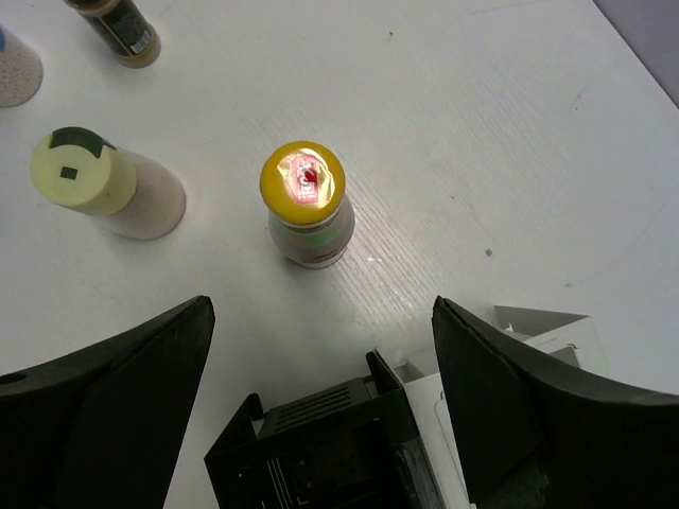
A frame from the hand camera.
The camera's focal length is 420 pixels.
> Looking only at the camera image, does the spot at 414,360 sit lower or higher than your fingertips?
lower
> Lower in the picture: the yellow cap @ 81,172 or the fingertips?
the fingertips
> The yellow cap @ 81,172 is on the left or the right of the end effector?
left
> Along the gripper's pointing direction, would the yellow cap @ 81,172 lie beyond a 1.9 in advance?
yes
